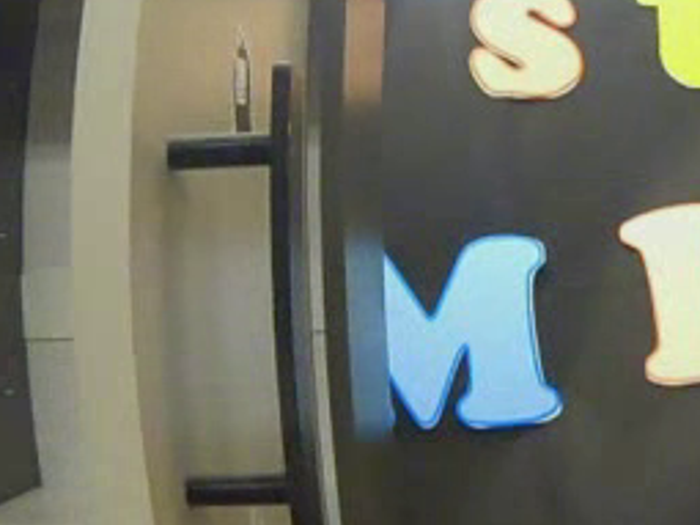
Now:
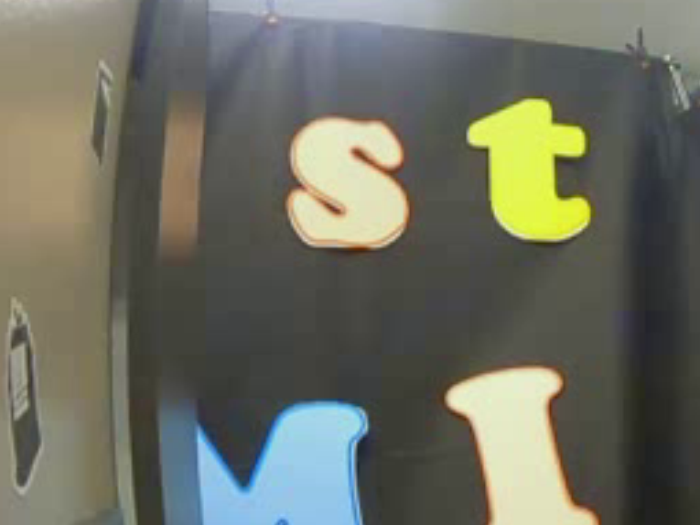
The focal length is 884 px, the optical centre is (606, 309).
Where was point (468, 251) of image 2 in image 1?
[639, 99]
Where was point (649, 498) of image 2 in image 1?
out of view
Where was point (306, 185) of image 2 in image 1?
[485, 43]
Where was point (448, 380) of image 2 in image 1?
[621, 216]
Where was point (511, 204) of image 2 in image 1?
[680, 57]
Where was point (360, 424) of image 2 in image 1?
[539, 256]
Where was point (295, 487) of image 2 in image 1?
[476, 315]
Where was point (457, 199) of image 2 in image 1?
[628, 52]
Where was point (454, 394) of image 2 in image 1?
[626, 228]
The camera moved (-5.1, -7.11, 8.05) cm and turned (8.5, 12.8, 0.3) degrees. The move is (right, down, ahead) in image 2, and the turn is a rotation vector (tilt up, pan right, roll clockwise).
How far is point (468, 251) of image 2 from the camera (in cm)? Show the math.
In image 1: (639, 99)
Lens distortion: too large to triangulate
Estimated depth: about 131.2 cm
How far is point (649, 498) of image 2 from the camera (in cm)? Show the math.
In image 1: out of view, so can't triangulate
Estimated depth: about 125.7 cm
